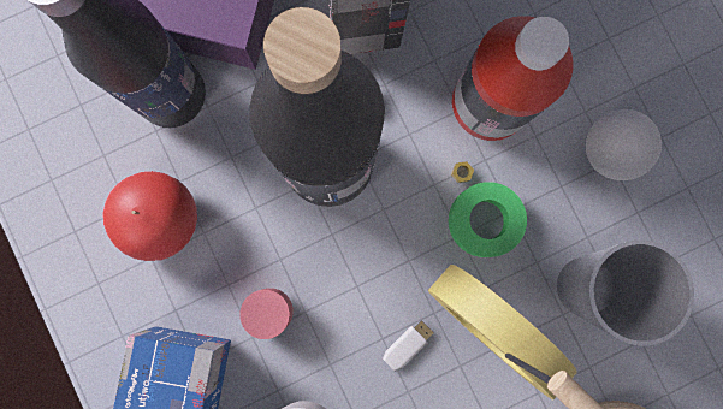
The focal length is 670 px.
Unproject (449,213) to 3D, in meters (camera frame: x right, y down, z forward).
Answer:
(0.073, 0.008, 0.555)

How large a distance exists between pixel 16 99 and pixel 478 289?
0.415 m

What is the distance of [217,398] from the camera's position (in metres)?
0.526

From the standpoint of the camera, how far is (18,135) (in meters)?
0.557

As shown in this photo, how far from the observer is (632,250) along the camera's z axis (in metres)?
0.479

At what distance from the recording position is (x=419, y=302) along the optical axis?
550 millimetres

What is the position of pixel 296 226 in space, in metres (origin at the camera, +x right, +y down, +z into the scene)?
(-0.054, 0.019, 0.554)

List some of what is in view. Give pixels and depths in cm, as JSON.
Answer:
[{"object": "ball", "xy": [623, 144], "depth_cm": 50.8}, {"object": "cup", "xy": [629, 291], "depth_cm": 52.5}, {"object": "cylinder", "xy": [266, 313], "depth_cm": 51.3}]

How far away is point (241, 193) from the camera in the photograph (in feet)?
1.822

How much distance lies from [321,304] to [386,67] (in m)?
0.207

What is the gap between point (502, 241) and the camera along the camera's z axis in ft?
1.759

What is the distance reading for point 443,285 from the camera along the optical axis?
0.441 m

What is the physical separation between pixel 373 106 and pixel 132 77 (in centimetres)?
16.7

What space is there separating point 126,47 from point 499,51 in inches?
9.27

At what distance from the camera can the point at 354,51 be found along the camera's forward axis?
1.833 feet
